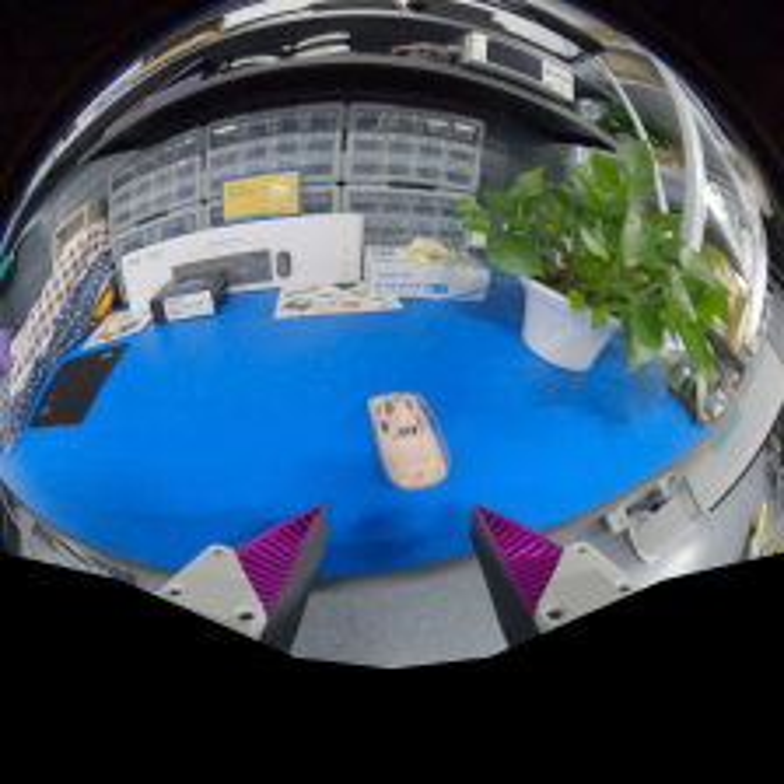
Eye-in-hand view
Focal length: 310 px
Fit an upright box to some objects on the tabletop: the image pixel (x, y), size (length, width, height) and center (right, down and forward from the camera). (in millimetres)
1. beige toy car: [414, 453]; [98, 63, 19]; [17, 41, 275] mm

